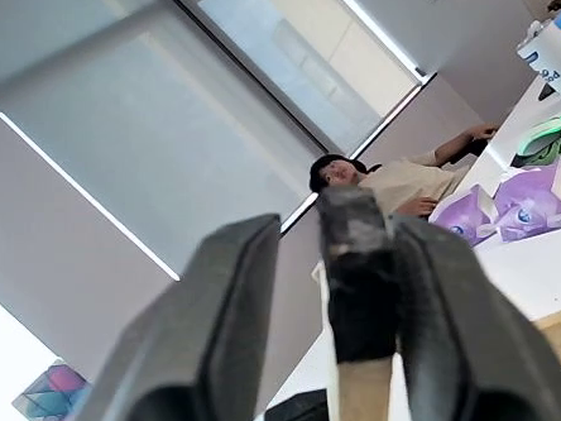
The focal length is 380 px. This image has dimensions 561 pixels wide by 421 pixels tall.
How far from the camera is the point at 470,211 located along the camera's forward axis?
2.056 feet

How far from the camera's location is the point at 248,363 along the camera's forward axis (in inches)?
2.67

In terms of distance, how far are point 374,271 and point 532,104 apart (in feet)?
3.845

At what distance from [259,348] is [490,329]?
0.138 ft

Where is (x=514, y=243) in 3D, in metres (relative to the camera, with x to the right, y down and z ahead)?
(0.343, 0.048, 0.530)

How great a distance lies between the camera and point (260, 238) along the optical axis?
8.1 centimetres

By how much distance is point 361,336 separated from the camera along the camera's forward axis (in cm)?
8.5

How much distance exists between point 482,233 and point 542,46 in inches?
17.72

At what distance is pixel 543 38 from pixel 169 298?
0.954 meters

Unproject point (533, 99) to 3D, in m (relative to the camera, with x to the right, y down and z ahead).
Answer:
(0.725, -0.319, 1.033)

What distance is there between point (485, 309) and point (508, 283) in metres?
0.489

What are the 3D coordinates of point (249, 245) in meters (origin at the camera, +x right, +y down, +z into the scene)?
(-0.006, 0.007, 0.078)

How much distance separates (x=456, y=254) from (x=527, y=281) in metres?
0.461

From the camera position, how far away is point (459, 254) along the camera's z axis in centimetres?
7.5

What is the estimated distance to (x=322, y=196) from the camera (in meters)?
0.099

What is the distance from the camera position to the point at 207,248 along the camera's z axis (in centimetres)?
7.7

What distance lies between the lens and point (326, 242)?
0.277 ft

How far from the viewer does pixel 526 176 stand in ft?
1.632
